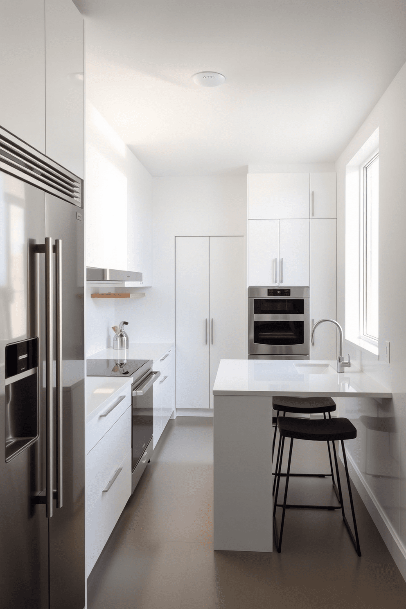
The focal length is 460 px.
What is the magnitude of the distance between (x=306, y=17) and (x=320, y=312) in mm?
2924

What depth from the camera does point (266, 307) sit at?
461cm

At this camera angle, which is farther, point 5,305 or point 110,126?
point 110,126

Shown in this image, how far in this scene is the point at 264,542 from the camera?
8.25ft

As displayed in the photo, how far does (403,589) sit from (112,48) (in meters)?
2.99

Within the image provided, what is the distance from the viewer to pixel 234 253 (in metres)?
4.99

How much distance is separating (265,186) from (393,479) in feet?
9.80

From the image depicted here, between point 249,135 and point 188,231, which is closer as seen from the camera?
point 249,135

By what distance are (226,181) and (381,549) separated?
12.3ft

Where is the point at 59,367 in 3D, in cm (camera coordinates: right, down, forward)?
(-49, 21, 155)

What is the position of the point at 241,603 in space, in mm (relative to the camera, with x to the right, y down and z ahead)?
(177, 1369, 2090)

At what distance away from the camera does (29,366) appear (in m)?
1.38

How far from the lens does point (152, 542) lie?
2.59 meters

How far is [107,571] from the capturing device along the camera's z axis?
7.61 ft

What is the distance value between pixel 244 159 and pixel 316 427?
2771 millimetres

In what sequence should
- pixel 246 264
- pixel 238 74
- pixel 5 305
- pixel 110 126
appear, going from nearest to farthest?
pixel 5 305
pixel 238 74
pixel 110 126
pixel 246 264

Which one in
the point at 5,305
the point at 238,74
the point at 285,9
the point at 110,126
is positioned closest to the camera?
the point at 5,305

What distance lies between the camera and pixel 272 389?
252cm

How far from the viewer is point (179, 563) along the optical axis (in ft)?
7.85

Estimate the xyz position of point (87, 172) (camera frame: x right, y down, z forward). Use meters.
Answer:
(-0.66, -0.75, 2.61)

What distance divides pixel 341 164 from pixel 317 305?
4.43 ft

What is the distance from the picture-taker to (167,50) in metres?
2.30

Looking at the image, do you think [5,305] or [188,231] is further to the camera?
[188,231]
